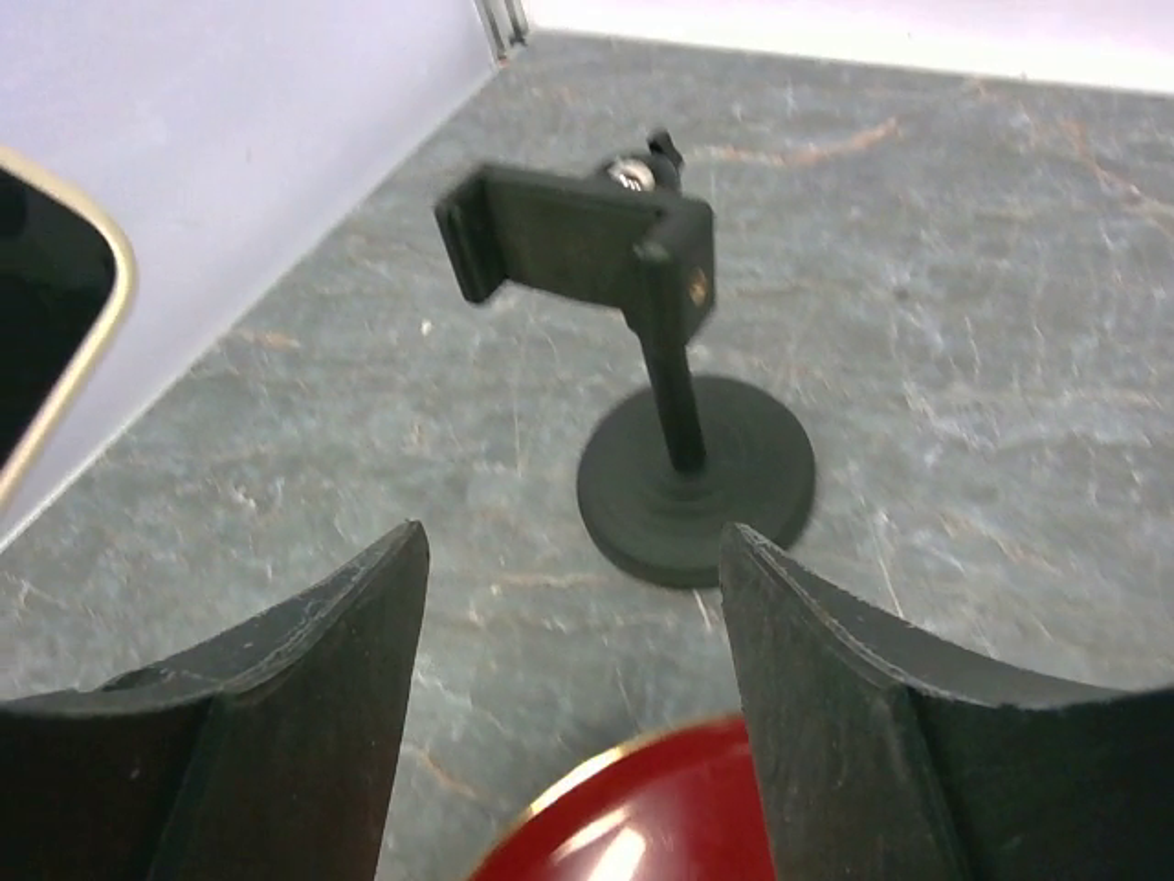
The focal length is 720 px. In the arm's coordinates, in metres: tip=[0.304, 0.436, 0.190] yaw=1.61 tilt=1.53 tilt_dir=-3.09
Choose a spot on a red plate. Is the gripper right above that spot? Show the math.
Red plate: pixel (663, 808)
Spot straight below the gripper: (671, 737)
Gap right in the image ≈ -0.008 m
Gap up in the image ≈ -0.020 m
Image right, in the arm's axes = (cos(yaw), sin(yaw)) = (cos(1.61), sin(1.61)) = (-0.039, 0.999)
Image up, in the arm's axes = (-sin(yaw), cos(yaw)) = (-0.999, -0.039)
Move = gap right × image right + gap up × image up = -0.008 × (-0.039, 0.999) + (-0.020) × (-0.999, -0.039) = (0.020, -0.007) m
New position = tip + move = (0.304, 0.436) + (0.020, -0.007) = (0.324, 0.429) m
Distance to move = √(0.020² + (-0.007)²) = 0.021 m
Lined up (within 0.02 m)? 0.021 ≥ 0.02, so no
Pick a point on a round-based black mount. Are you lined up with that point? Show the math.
Round-based black mount: pixel (653, 518)
Spot straight below the gripper: (671, 737)
Gap right in the image ≈ -0.001 m
Gap up in the image ≈ 0.097 m
Image right, in the arm's axes = (cos(yaw), sin(yaw)) = (cos(1.61), sin(1.61)) = (-0.039, 0.999)
Image up, in the arm's axes = (-sin(yaw), cos(yaw)) = (-0.999, -0.039)
Move = gap right × image right + gap up × image up = -0.001 × (-0.039, 0.999) + 0.097 × (-0.999, -0.039) = (-0.097, -0.005) m
New position = tip + move = (0.304, 0.436) + (-0.097, -0.005) = (0.207, 0.431) m
Distance to move = √((-0.097)² + (-0.005)²) = 0.097 m
Lined up (within 0.02 m)? 0.097 ≥ 0.02, so no
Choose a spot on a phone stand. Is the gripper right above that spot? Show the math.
Phone stand: pixel (699, 454)
Spot straight below the gripper: (671, 737)
Gap right in the image ≈ 0.024 m
Gap up in the image ≈ 0.119 m
Image right, in the arm's axes = (cos(yaw), sin(yaw)) = (cos(1.61), sin(1.61)) = (-0.039, 0.999)
Image up, in the arm's axes = (-sin(yaw), cos(yaw)) = (-0.999, -0.039)
Move = gap right × image right + gap up × image up = 0.024 × (-0.039, 0.999) + 0.119 × (-0.999, -0.039) = (-0.120, 0.019) m
New position = tip + move = (0.304, 0.436) + (-0.120, 0.019) = (0.184, 0.455) m
Distance to move = √((-0.120)² + 0.019²) = 0.121 m
Lined up (within 0.02 m)? 0.121 ≥ 0.02, so no
